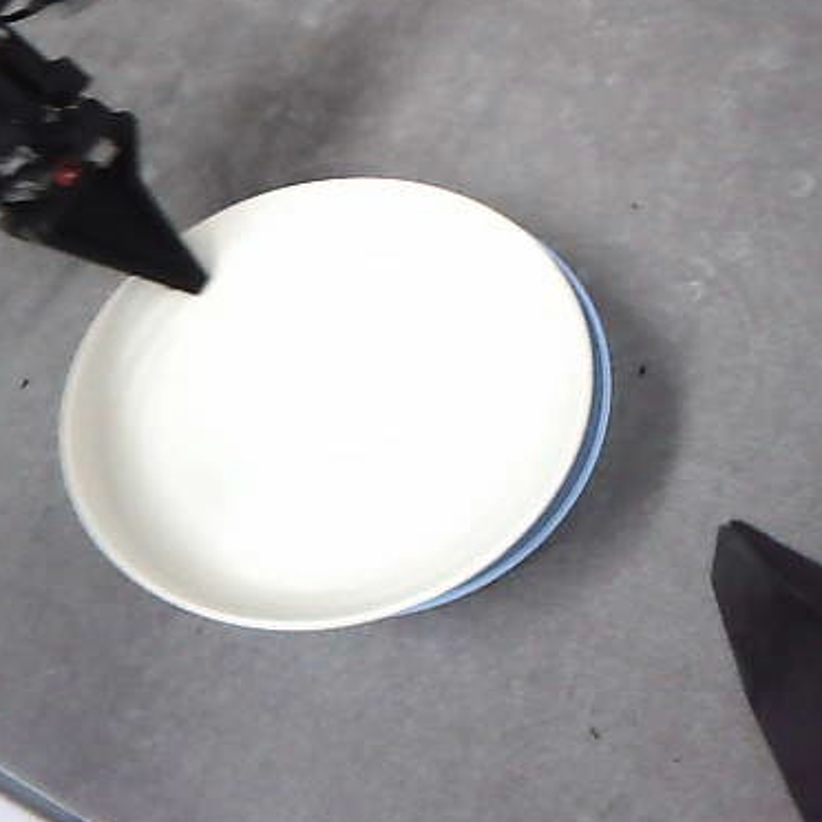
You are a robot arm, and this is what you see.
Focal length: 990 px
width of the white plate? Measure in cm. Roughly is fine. 21 cm
